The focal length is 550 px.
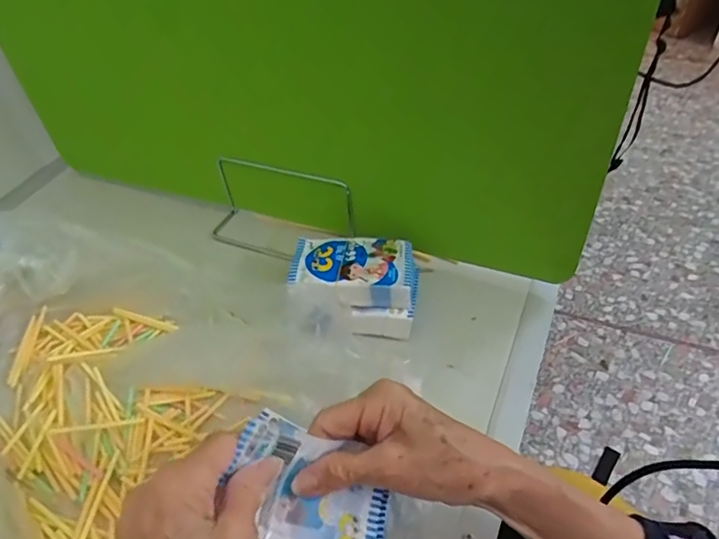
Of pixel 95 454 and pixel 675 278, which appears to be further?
pixel 675 278

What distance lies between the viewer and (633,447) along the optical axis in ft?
3.041

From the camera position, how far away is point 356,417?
319 mm

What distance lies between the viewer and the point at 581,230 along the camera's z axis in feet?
1.447

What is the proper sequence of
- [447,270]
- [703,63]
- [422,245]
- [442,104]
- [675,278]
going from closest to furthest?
1. [442,104]
2. [447,270]
3. [422,245]
4. [675,278]
5. [703,63]

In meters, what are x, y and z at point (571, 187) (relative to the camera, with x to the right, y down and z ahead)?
(0.150, -0.058, 0.390)

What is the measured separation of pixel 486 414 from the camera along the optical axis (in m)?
0.449

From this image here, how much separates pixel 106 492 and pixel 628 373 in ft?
3.086

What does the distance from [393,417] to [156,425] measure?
202 millimetres

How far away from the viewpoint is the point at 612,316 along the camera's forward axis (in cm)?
112.4

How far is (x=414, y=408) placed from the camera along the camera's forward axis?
0.315 m

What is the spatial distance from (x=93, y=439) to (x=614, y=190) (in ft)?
4.347

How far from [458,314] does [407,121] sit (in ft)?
0.569

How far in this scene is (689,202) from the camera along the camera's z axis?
52.88 inches

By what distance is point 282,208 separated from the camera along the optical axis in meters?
0.565

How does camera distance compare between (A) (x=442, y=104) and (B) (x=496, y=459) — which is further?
(A) (x=442, y=104)

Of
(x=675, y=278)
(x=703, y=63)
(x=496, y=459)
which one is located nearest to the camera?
(x=496, y=459)

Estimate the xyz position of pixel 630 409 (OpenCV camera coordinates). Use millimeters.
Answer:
(479, 248, 974)

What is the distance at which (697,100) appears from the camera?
1633 mm

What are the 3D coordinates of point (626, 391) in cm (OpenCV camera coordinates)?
(48.6, 22.2, 100.2)

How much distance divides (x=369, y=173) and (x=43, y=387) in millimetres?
348

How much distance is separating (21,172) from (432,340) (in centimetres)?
52.6

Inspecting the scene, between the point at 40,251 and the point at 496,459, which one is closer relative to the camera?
the point at 496,459
